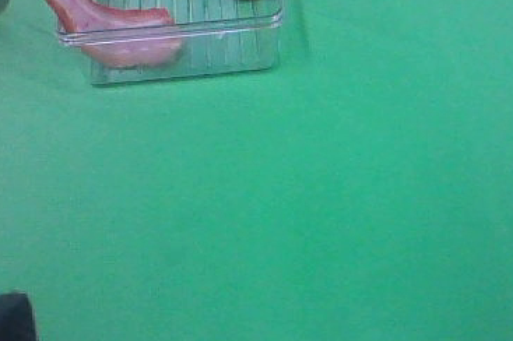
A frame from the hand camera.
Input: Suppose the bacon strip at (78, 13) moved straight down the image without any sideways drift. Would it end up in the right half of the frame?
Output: no
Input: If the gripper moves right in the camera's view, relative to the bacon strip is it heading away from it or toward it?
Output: away from it
